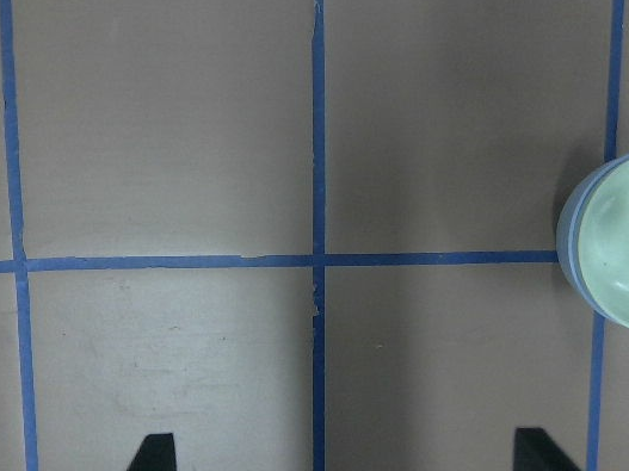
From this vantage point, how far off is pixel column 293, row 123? Approximately 43.9 centimetres.
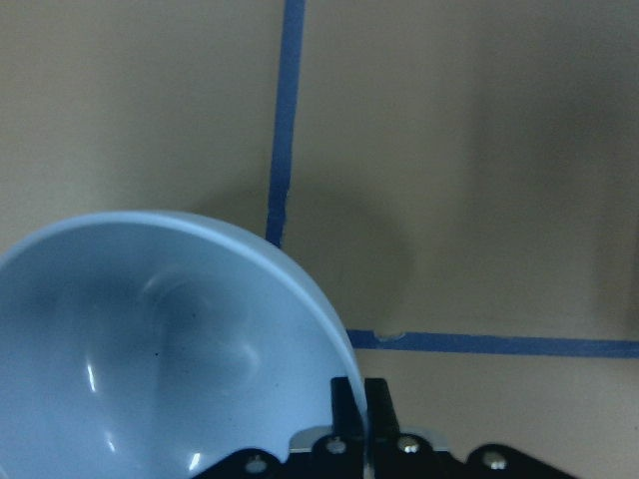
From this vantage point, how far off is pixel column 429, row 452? Approximately 11.5 centimetres.
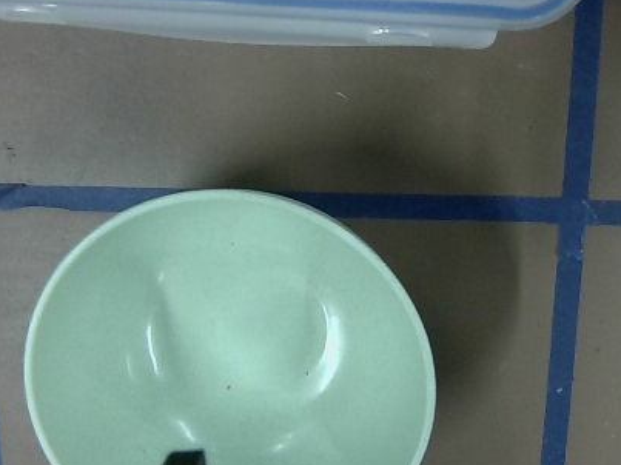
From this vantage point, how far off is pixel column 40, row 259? Approximately 29.5 centimetres.
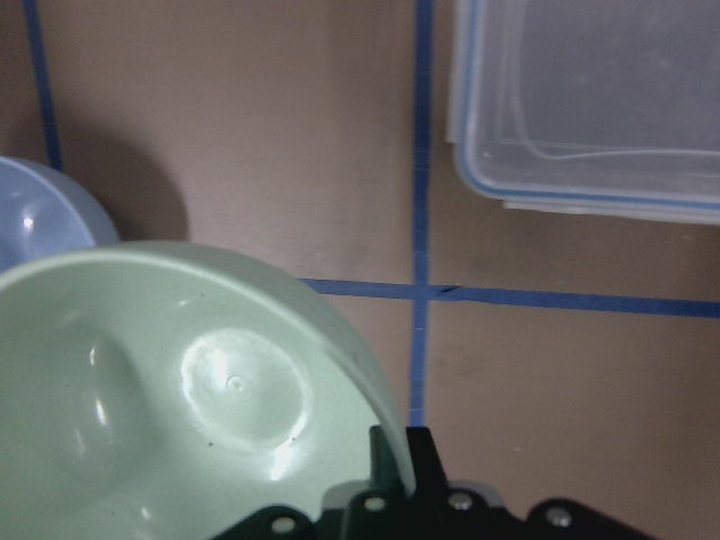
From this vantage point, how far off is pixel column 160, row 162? Approximately 33.5 centimetres.
